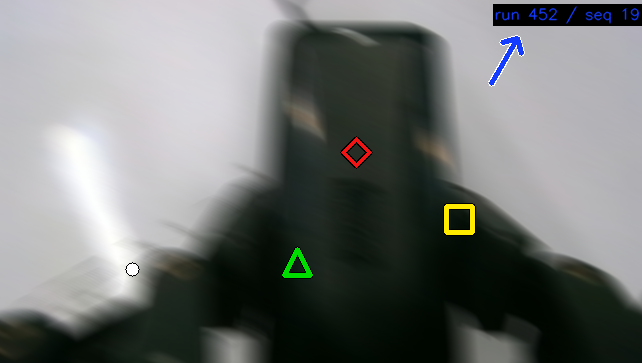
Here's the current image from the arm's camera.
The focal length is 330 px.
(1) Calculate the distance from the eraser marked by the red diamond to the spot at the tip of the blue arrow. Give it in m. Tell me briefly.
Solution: Approximately 0.131 m.
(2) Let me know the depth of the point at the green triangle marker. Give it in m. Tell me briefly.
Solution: It's about 0.071 m away.
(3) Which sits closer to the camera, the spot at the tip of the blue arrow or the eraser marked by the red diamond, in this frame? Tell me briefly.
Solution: I'd say the eraser marked by the red diamond.
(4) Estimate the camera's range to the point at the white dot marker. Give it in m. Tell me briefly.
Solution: Its depth is about 0.107 m.
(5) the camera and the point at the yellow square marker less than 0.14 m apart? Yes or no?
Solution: Yes.
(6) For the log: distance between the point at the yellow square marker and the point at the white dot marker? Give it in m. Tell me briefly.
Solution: That's roughly 0.101 m.
